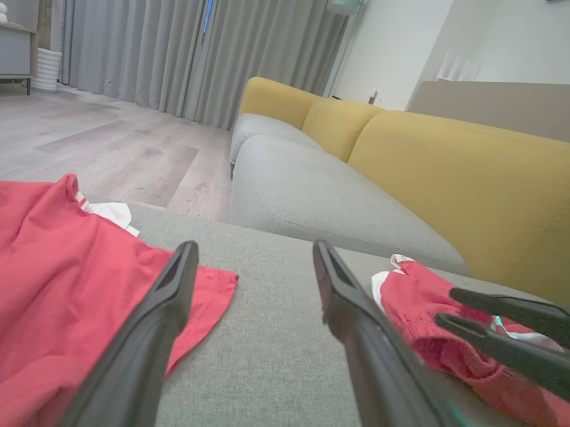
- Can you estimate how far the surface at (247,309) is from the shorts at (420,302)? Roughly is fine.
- 20 cm
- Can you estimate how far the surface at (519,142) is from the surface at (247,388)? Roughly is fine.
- 95 cm
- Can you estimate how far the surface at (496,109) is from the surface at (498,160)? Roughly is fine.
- 59 cm
